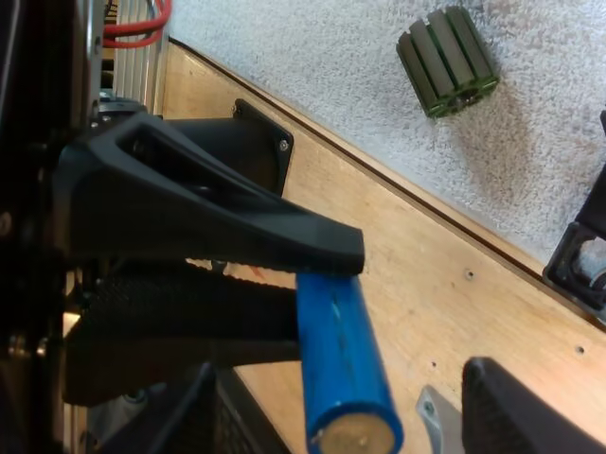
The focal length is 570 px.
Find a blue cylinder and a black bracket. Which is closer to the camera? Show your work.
Blue cylinder: at (352, 418), depth ≈ 10.6 cm
Black bracket: at (585, 290), depth ≈ 27.0 cm
Comparison: 10.6 < 27.0
Closer: blue cylinder
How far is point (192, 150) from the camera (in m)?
0.16
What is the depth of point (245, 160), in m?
0.43
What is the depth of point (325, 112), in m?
0.40
